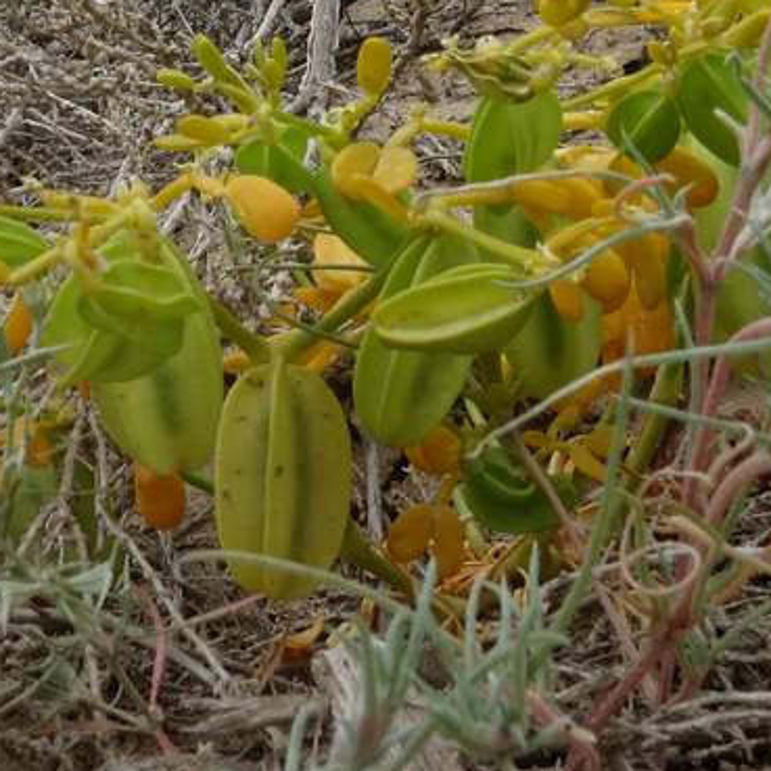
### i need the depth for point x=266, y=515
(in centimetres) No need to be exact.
Approx. 27 centimetres.

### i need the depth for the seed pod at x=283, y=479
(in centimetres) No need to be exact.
Approx. 27 centimetres.

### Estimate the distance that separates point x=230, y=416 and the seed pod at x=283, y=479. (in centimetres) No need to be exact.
Approx. 1 centimetre.

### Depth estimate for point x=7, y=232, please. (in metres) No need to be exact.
Approx. 0.26 metres.

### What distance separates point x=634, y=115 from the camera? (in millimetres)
Approx. 289 millimetres.

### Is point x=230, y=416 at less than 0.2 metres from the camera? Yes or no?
No.

